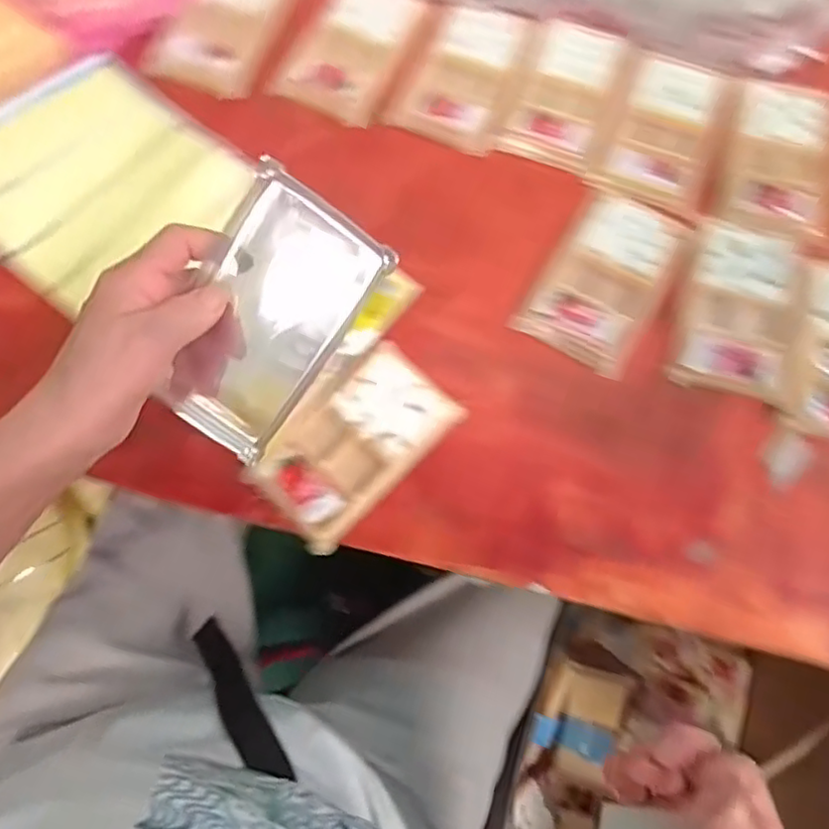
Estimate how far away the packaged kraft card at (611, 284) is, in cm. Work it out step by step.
Edges: (647, 205), (562, 353)
Actual span ≈ 12.6 cm
Span in the image = √((647 - 562)² + (353 - 205)²) = 171 px
Focal length ≈ 630 px
Distance from the camera = focal length × actual span / span in the image = 630 × 12.6 / 171 = 46.4 cm
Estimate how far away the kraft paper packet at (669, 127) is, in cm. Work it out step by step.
Edges: (697, 65), (644, 203)
Actual span ≈ 11.7 cm
Span in the image = √((697 - 644)² + (203 - 65)²) = 148 px
Distance from the camera = focal length × actual span / span in the image = 630 × 11.7 / 148 = 49.8 cm
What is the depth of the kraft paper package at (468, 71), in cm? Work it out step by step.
Edges: (494, 9), (437, 141)
Actual span ≈ 11.8 cm
Span in the image = √((494 - 437)² + (141 - 9)²) = 144 px
Distance from the camera = focal length × actual span / span in the image = 630 × 11.8 / 144 = 51.6 cm
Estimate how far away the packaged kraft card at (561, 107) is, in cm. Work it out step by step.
Edges: (594, 28), (538, 162)
Actual span ≈ 11.7 cm
Span in the image = √((594 - 538)² + (162 - 28)²) = 145 px
Distance from the camera = focal length × actual span / span in the image = 630 × 11.7 / 145 = 50.8 cm
